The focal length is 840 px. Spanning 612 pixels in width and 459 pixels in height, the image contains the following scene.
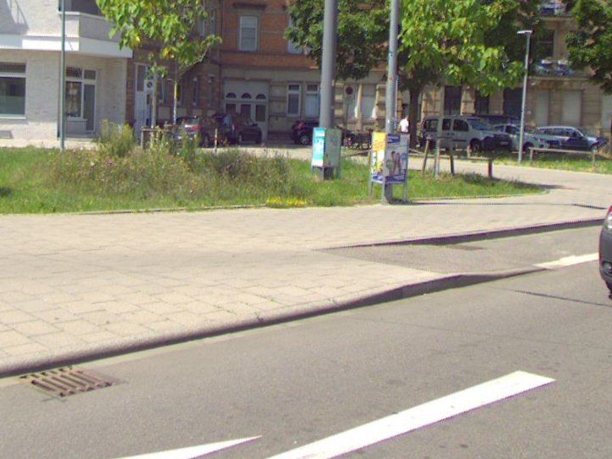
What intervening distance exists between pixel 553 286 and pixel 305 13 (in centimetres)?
3034

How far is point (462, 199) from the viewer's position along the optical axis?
17.1 metres

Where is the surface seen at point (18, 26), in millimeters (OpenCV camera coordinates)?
(-12086, -8158, 33440)

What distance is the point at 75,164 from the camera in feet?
47.5

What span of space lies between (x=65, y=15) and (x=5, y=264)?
28730mm

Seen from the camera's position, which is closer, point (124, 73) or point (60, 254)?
point (60, 254)

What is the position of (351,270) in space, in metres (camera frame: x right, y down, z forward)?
(0.42, 0.38, 8.79)

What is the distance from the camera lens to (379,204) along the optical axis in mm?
15285

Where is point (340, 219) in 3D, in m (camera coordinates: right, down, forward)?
(0.46, -0.15, 12.83)

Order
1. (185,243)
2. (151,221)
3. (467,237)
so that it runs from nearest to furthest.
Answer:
1. (185,243)
2. (151,221)
3. (467,237)

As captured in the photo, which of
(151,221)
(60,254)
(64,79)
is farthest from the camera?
(64,79)

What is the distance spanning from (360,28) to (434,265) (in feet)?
84.8

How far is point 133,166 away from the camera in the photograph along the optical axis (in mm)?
13996

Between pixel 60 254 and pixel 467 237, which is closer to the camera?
pixel 60 254

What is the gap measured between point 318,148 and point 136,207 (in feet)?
29.9

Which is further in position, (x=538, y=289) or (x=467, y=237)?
(x=467, y=237)

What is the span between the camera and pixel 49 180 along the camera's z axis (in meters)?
14.4

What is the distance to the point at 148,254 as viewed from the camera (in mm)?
8571

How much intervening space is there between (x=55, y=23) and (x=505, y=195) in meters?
22.2

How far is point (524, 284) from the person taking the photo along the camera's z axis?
30.1 ft

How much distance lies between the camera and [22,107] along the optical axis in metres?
34.7

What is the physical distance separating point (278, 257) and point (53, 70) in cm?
2823

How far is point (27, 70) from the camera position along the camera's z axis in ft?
112
